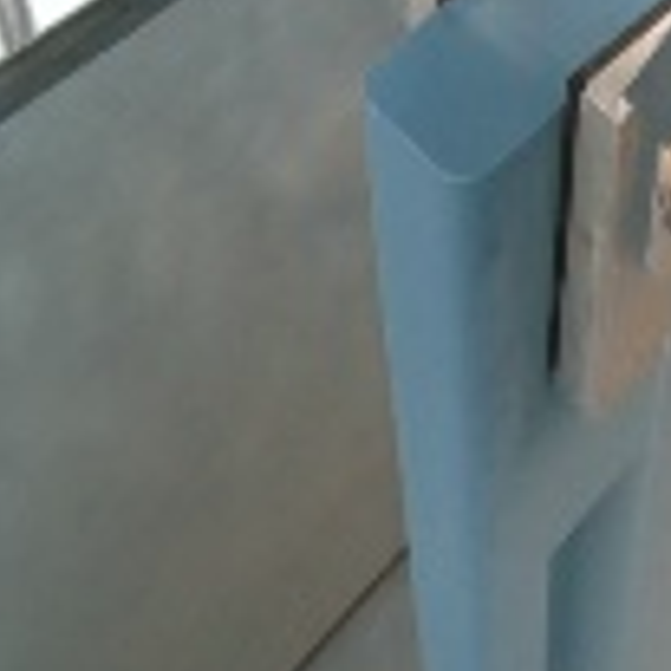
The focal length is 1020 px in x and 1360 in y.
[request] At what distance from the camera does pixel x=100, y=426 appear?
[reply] 42.5 centimetres
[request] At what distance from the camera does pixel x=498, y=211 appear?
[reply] 12.2 centimetres
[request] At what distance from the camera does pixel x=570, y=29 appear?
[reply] 12.9 centimetres
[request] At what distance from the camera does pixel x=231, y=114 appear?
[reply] 45.9 centimetres
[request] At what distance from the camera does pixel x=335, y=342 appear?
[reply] 47.4 centimetres
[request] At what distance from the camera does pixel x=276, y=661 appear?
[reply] 45.2 centimetres
